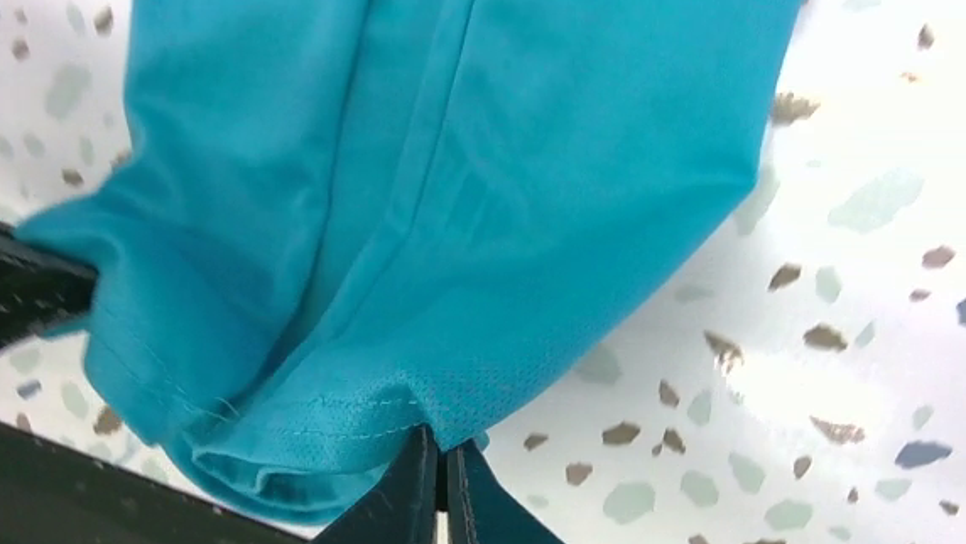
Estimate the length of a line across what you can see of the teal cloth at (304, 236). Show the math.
Actual size ~ 20.2 cm
Endpoints: (19, 236), (706, 236)
Size in the image = 706 - 19 = 687 px
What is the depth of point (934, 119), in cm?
19.6
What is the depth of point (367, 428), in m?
0.15
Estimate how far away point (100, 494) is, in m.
0.32
